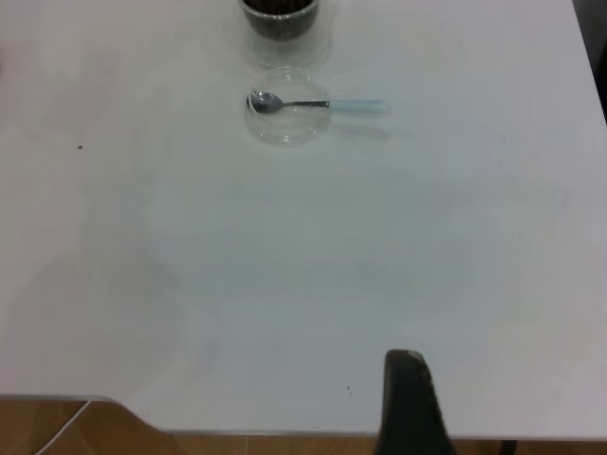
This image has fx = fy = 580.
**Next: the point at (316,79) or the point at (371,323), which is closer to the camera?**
The point at (371,323) is closer.

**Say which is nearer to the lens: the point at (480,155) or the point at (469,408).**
The point at (469,408), I think.

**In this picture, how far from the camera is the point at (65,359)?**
Roughly 18.7 inches from the viewpoint.

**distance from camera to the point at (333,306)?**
Estimated at 19.1 inches.

